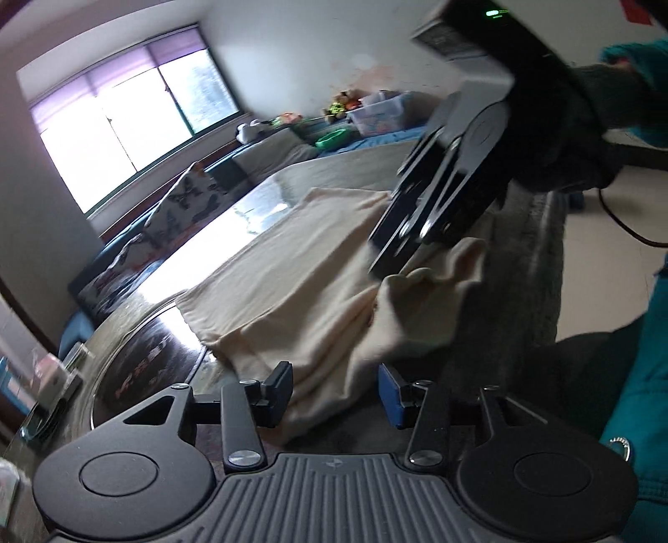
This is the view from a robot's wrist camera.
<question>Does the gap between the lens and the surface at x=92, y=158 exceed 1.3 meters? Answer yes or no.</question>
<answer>yes</answer>
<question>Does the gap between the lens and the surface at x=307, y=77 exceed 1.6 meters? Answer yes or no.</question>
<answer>yes</answer>
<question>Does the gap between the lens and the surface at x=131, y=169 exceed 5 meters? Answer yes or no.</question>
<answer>no</answer>
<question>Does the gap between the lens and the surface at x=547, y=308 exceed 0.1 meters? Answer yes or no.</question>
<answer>yes</answer>
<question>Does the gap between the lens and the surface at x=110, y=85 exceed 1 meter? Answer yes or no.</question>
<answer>yes</answer>
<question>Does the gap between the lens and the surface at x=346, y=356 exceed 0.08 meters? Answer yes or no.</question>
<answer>yes</answer>
